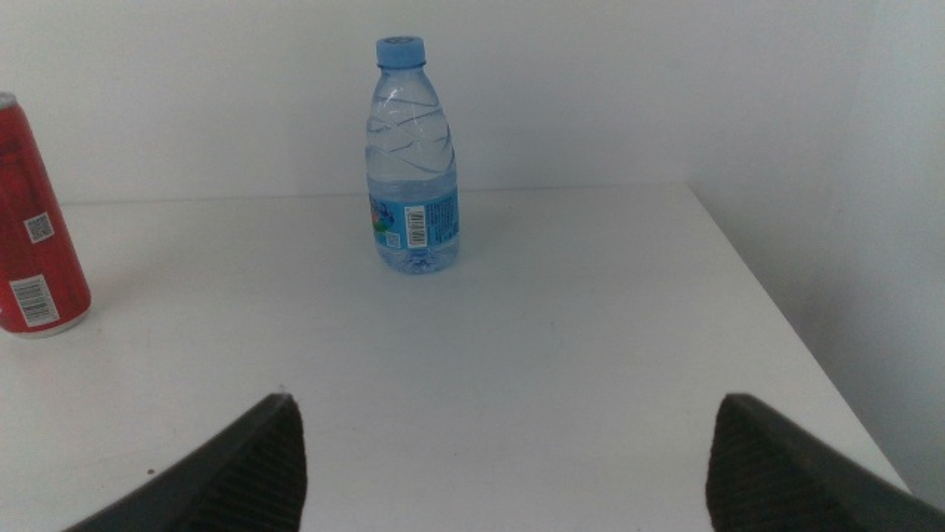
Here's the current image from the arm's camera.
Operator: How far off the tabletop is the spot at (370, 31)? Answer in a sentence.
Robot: Relative to the tabletop, the height of the spot at (370, 31) is 5.9 inches.
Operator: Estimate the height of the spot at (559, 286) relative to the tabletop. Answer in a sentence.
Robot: Relative to the tabletop, the height of the spot at (559, 286) is 0.0 inches.
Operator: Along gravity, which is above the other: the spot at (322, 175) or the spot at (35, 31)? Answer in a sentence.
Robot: The one that's higher is the spot at (35, 31).
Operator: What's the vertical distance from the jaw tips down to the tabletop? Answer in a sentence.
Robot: The tool tip's height over the tabletop is 6.5 inches.
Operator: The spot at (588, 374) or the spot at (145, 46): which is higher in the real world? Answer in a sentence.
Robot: Of the spot at (588, 374) and the spot at (145, 46), the spot at (145, 46) is higher.
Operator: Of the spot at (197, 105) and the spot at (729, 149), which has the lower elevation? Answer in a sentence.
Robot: Of the spot at (197, 105) and the spot at (729, 149), the spot at (729, 149) is lower.
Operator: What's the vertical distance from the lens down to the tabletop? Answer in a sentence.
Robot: The lens's height over the tabletop is 9.9 inches.
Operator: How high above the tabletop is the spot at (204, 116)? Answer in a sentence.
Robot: The spot at (204, 116) is 3.3 inches above the tabletop.
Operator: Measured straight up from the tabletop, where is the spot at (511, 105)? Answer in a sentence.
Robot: The spot at (511, 105) is 3.3 inches above the tabletop.
